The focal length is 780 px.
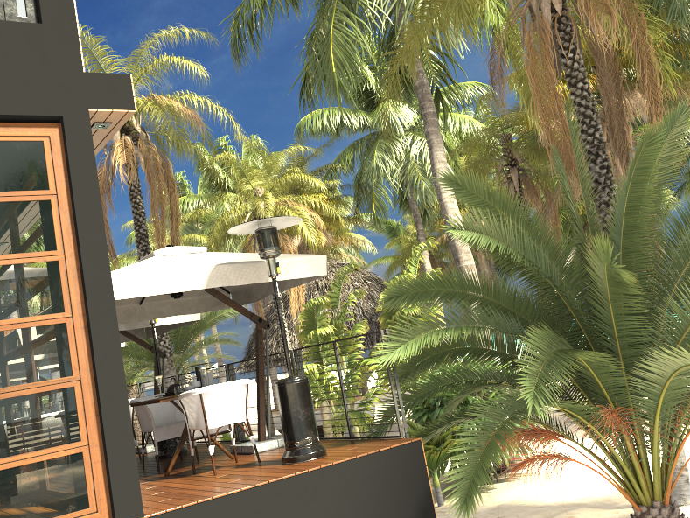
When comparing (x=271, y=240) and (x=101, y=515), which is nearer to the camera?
(x=101, y=515)

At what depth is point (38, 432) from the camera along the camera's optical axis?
5.32 metres

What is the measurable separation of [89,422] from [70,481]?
0.40 metres

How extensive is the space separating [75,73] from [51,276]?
1.55m

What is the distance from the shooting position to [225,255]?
812 centimetres

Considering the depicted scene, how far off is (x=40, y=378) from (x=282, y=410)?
7.27 feet

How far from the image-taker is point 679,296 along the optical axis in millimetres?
6902

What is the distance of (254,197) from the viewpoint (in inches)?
950

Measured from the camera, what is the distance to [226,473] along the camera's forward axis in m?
6.99

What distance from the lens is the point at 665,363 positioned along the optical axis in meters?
6.60

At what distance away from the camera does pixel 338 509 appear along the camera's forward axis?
6.32 metres

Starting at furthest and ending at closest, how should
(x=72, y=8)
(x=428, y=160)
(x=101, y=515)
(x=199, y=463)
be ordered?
(x=428, y=160), (x=199, y=463), (x=72, y=8), (x=101, y=515)

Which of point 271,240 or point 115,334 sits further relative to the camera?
point 271,240

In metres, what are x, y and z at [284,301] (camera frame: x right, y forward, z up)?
(-2.07, 26.77, -1.45)

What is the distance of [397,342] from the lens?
23.7 feet

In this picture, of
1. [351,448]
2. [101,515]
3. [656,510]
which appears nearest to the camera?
[101,515]

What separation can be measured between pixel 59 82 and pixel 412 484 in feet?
14.2

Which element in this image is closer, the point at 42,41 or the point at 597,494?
the point at 42,41

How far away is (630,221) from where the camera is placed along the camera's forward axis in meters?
7.22

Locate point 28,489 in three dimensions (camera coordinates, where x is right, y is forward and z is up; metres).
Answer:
(-2.09, 5.22, -1.52)

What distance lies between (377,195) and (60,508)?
2722cm

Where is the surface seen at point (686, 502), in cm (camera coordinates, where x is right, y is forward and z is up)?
(422, 964, -300)

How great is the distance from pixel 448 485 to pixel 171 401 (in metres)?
7.99
